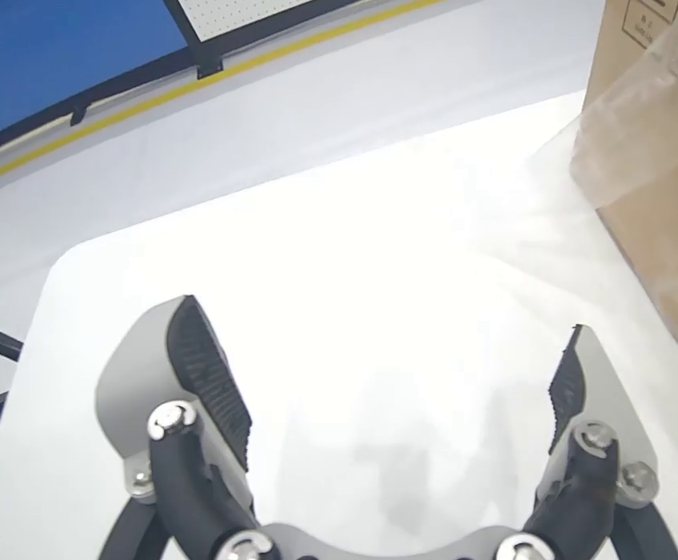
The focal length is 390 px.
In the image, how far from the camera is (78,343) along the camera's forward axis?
1.023ft

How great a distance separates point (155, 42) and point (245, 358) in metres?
2.165

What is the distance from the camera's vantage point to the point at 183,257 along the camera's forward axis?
0.330 metres

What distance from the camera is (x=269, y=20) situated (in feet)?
6.320

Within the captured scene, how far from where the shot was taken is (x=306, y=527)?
0.186 m

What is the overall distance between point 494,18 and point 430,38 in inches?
11.22

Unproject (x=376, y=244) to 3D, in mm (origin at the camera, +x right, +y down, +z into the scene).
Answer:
(27, -26, 279)

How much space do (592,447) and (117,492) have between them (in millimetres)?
262

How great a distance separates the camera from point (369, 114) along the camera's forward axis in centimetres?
143.7

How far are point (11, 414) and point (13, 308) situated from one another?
139.3 cm

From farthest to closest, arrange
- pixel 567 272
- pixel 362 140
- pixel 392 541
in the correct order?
pixel 362 140 → pixel 567 272 → pixel 392 541

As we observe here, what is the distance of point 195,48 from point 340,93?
879 millimetres

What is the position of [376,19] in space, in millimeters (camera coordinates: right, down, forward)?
(178, -1242, 1864)

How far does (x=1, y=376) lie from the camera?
121.1 cm

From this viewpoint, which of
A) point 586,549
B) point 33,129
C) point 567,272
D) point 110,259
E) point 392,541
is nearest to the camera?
point 586,549

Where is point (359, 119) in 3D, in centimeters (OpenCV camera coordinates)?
(7.6, -58.6, 143.4)

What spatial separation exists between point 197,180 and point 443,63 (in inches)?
41.06

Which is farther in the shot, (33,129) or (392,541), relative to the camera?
(33,129)

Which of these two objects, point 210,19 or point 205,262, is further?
point 210,19

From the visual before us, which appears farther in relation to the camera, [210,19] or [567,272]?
[210,19]

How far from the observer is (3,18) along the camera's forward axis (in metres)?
1.690

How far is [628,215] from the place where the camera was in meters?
0.197

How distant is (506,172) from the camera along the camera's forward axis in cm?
28.1
